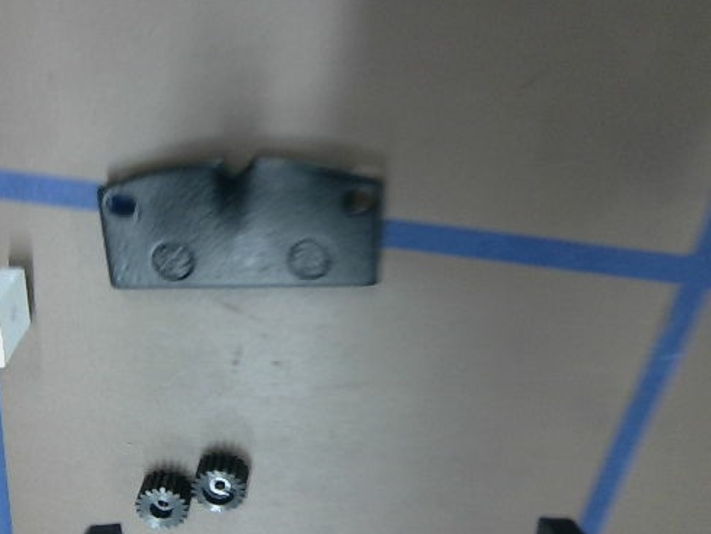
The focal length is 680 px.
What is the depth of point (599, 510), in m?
0.26
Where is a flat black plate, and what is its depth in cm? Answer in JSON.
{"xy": [241, 221], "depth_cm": 19.3}
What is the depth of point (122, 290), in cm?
21.1
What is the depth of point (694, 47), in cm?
17.2
